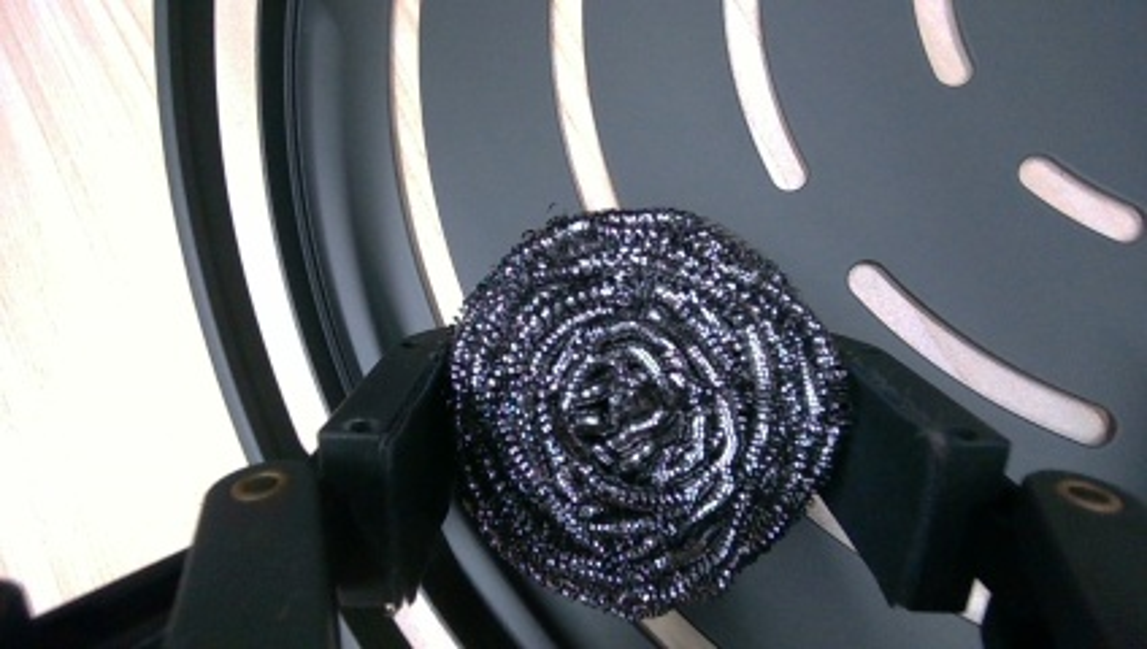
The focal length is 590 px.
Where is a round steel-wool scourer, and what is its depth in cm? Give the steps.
Location: (647, 371)
Edges: (495, 267), (770, 543)
Size in the image = √((770 − 495)² + (543 − 267)²) = 390 px
True size ≈ 4.8 cm
Distance = focal length × true size ÷ size in the image = 590 × 4.8 ÷ 390 = 7.3 cm
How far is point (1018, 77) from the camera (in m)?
0.124
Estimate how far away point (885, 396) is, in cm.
7.4
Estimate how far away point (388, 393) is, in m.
0.075
